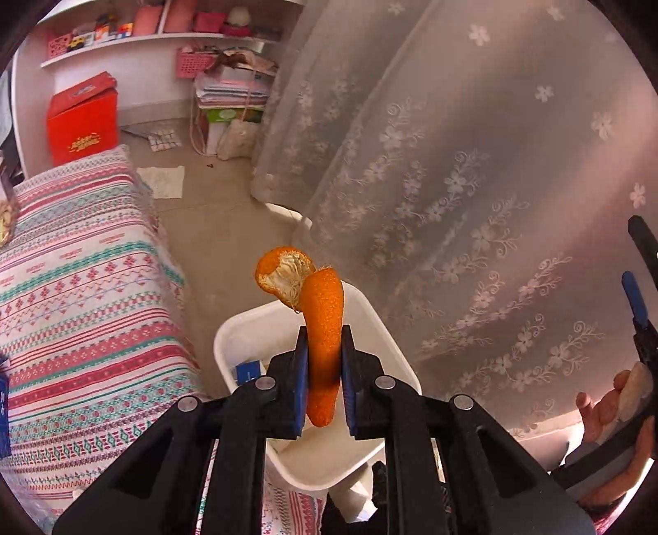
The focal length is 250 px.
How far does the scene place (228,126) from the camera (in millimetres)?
720

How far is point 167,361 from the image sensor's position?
0.705 ft

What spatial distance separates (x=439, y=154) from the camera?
360mm

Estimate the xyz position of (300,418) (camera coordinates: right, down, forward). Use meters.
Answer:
(-0.007, 0.043, 0.066)

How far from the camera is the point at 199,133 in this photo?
798 millimetres

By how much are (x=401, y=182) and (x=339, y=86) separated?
0.907ft

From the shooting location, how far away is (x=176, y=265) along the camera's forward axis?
38.2 centimetres

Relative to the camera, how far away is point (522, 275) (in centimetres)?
26.4

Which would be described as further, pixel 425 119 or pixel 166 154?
pixel 166 154

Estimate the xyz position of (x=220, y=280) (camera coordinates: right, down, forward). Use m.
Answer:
(-0.253, 0.019, 0.582)

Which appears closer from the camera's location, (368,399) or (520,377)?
(368,399)

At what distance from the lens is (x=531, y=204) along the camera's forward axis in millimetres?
220

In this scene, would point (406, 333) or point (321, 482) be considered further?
point (406, 333)

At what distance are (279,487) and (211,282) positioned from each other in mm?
469

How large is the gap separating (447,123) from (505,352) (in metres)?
0.39

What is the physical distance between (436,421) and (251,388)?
5.9 cm

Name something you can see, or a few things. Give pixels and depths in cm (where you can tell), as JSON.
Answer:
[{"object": "red box", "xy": [82, 119]}, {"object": "flowered sheer curtain", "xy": [473, 185], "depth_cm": 34.4}, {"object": "striped patterned cloth", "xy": [82, 288]}, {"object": "white trash bin", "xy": [370, 335], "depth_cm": 35.9}, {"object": "blue biscuit box", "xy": [247, 371]}]

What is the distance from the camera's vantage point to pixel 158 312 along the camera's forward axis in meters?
0.24
